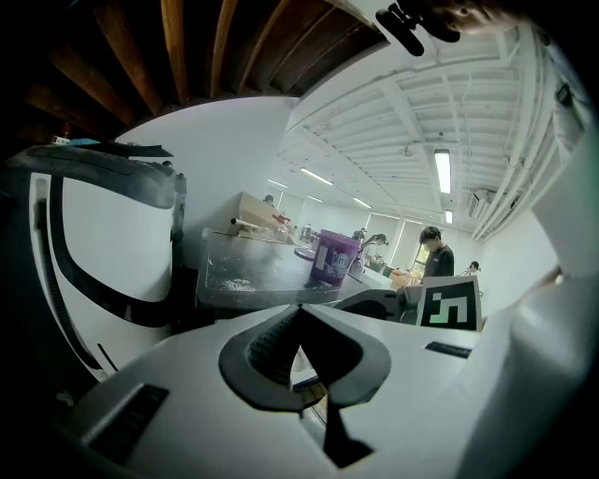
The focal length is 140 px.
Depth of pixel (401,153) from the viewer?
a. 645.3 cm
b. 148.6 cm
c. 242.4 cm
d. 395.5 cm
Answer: b. 148.6 cm
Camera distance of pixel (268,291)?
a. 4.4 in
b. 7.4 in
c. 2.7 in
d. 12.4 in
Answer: d. 12.4 in
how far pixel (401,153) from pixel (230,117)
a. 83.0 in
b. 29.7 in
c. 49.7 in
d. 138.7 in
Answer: a. 83.0 in
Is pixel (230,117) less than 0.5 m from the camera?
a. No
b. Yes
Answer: a. No
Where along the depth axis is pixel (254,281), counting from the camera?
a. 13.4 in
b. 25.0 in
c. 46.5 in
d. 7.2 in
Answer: a. 13.4 in
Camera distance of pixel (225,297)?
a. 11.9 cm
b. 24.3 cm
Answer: b. 24.3 cm
